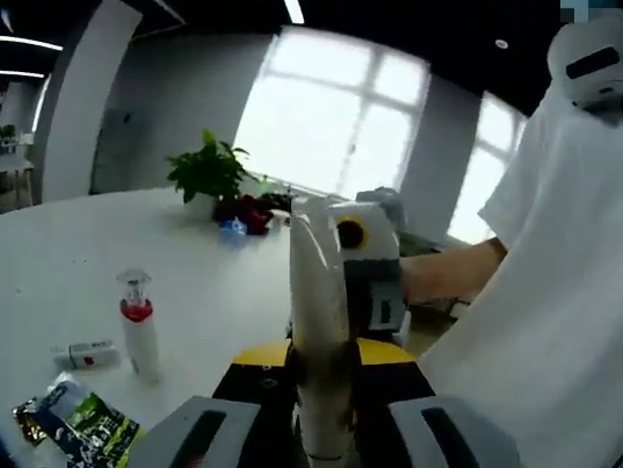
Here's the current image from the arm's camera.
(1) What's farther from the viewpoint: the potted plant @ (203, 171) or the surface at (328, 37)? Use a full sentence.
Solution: Of the potted plant @ (203, 171) and the surface at (328, 37), the camera is farther from the surface at (328, 37).
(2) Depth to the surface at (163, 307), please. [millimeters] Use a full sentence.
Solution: The range from the camera to the surface at (163, 307) is 419 mm.
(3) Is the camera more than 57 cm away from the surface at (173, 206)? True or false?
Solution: true
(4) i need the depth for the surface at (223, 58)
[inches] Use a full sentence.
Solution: The camera sees the surface at (223, 58) at a depth of 82.0 in.
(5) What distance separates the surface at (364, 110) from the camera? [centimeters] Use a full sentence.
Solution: Measured from the camera, the surface at (364, 110) is 210.2 cm away.
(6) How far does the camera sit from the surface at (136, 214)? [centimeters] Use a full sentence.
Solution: The surface at (136, 214) sits 82.3 cm from the camera.
